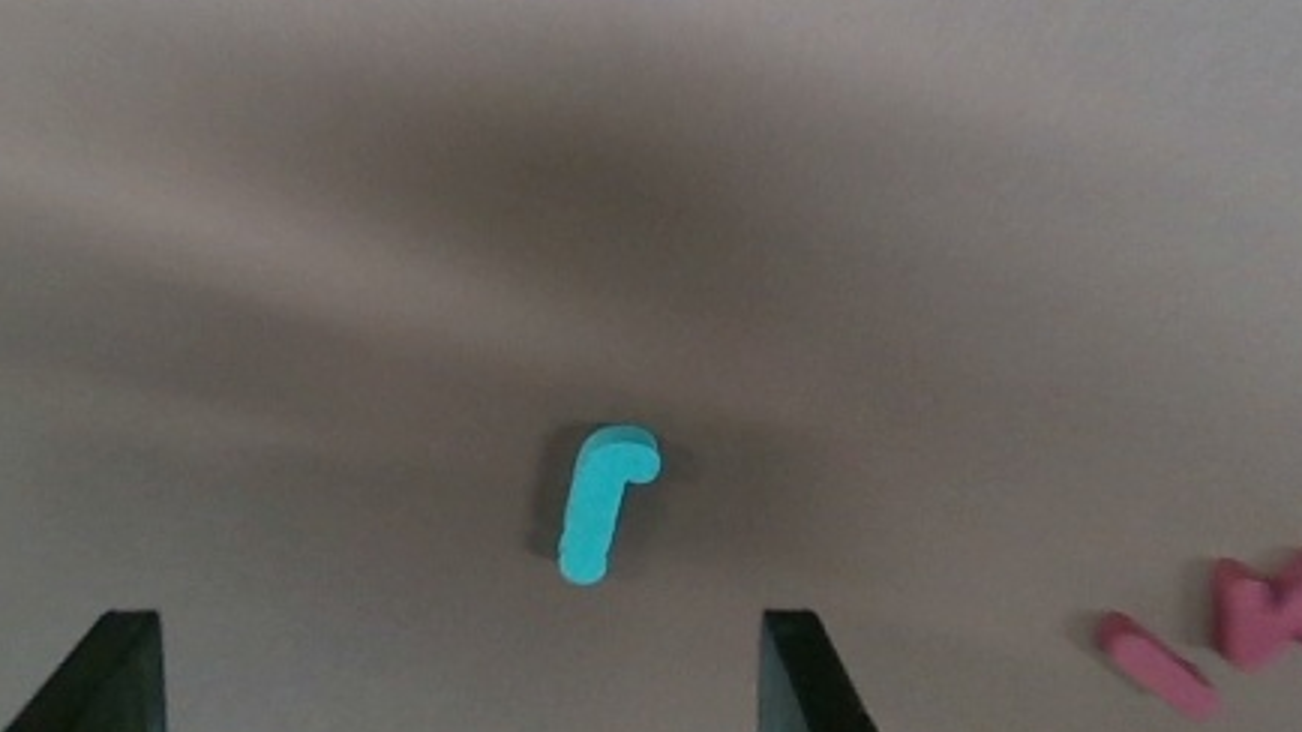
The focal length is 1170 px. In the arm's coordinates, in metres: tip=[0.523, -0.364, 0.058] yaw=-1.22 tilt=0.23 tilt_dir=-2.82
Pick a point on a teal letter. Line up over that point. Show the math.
Teal letter: pixel (604, 502)
Spot straight below the gripper: (483, 418)
Error right in the picture ≈ 0.023 m
Error up in the picture ≈ -0.015 m
Picture right, in the arm's axes = (cos(yaw), sin(yaw)) = (cos(-1.22), sin(-1.22)) = (0.344, -0.939)
Picture up, in the arm's axes = (-sin(yaw), cos(yaw)) = (0.939, 0.344)
Move = error right × picture right + error up × picture up = 0.023 × (0.344, -0.939) + (-0.015) × (0.939, 0.344) = (-0.006, -0.027) m
Target = tip + move = (0.523, -0.364) + (-0.006, -0.027) = (0.517, -0.391) m
Length of the move = √((-0.006)² + (-0.027)²) = 0.028 m
Lined up already (within 0.02 m)? 0.028 ≥ 0.02, so no
